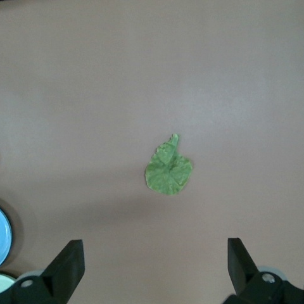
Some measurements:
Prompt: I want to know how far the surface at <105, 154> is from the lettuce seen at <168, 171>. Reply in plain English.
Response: My estimate is 6.4 inches.

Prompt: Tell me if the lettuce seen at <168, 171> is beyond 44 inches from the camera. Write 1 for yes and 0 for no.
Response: 0

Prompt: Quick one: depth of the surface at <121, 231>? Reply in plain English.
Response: 24.7 inches or so.

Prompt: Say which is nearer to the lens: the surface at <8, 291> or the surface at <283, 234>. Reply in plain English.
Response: That would be the surface at <8, 291>.

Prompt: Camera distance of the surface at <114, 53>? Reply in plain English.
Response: The camera is 23.5 inches from the surface at <114, 53>.

